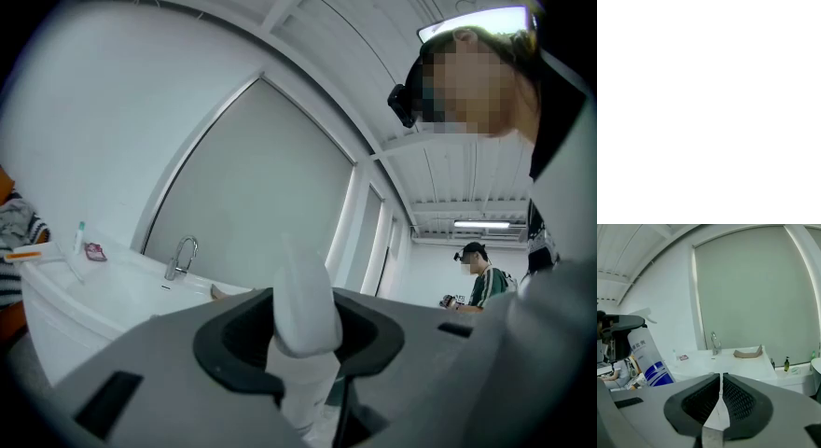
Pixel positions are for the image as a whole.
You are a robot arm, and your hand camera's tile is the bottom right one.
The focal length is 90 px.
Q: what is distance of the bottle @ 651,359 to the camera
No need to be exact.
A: 0.19 m
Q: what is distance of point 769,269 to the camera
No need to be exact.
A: 0.74 m
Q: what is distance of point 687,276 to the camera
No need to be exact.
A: 1.06 m
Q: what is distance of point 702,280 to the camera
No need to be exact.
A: 1.16 m
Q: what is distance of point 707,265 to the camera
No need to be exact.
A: 1.08 m
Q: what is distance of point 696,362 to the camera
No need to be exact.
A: 0.90 m
